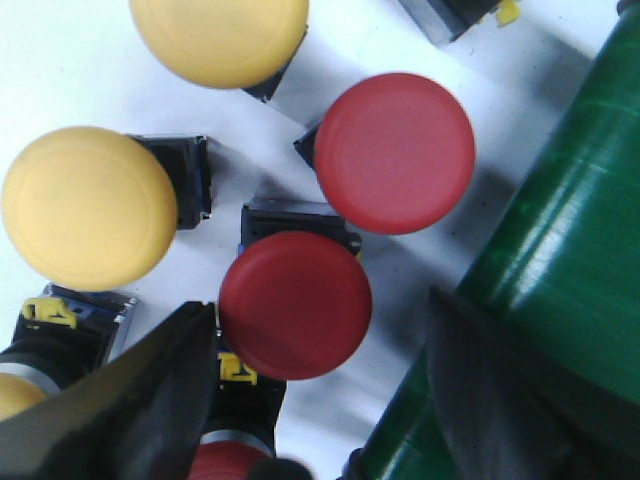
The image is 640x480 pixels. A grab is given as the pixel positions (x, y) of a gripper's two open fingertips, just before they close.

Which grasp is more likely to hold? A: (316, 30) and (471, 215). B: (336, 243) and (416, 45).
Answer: A

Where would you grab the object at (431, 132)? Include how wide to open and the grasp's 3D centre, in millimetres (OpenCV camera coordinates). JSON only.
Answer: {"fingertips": [[248, 95], [483, 210]], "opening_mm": 78, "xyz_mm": [15, -18, 144]}

